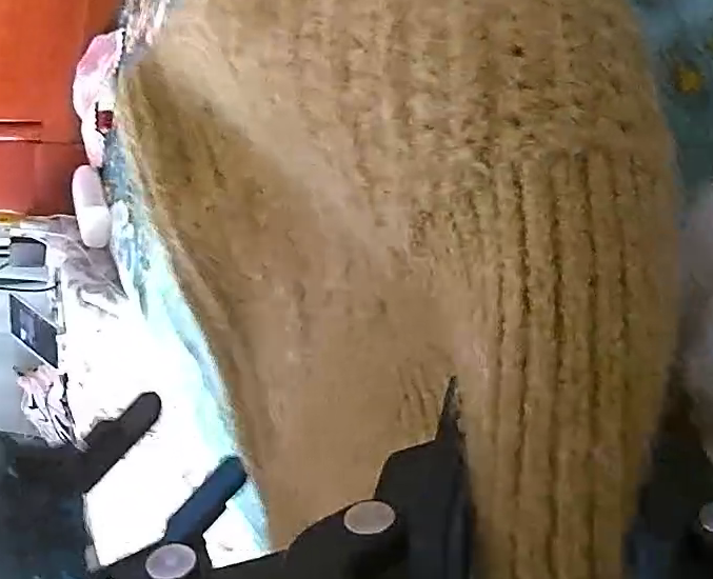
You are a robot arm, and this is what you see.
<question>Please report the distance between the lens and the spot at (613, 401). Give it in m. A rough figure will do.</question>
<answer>about 0.09 metres</answer>
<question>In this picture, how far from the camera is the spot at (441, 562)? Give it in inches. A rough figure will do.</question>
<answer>about 3 inches</answer>
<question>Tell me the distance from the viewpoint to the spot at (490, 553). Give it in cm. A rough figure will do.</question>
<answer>about 9 centimetres</answer>
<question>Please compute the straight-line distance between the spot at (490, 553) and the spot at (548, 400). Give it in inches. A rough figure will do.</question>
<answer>about 1 inch</answer>
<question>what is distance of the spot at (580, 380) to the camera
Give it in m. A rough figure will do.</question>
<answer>about 0.09 metres</answer>
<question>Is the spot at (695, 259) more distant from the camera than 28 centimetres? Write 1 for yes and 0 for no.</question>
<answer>0</answer>
